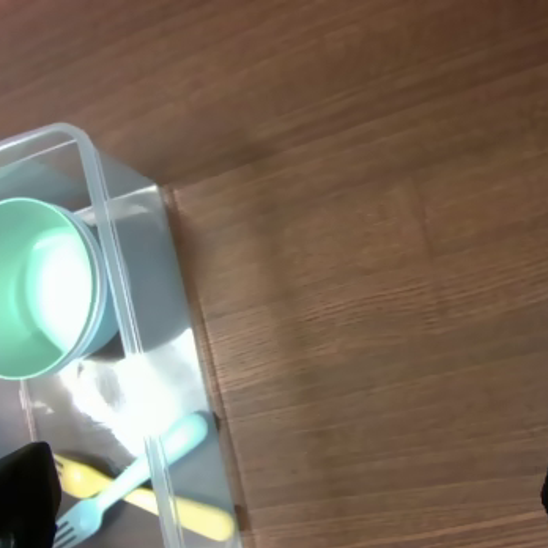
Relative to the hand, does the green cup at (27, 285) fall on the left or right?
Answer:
left
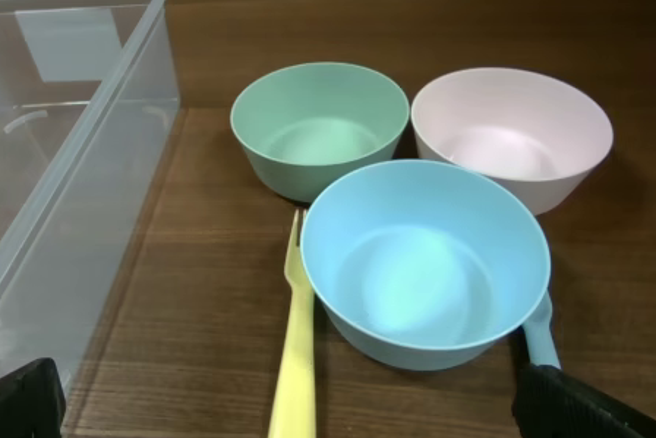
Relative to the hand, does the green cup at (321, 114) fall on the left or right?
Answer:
right
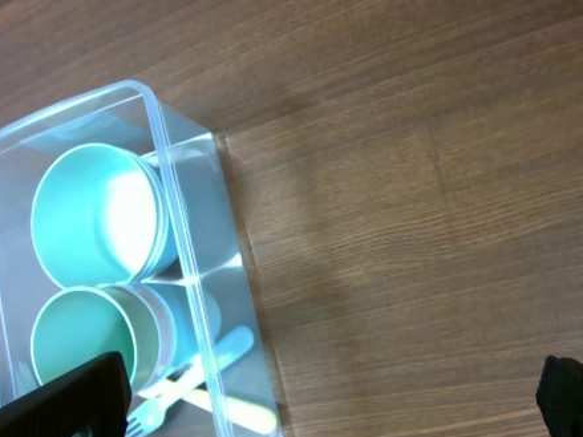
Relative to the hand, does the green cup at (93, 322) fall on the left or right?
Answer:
left
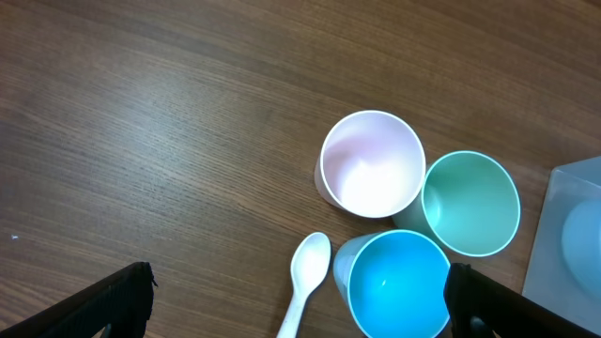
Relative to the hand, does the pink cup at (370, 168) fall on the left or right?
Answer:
right
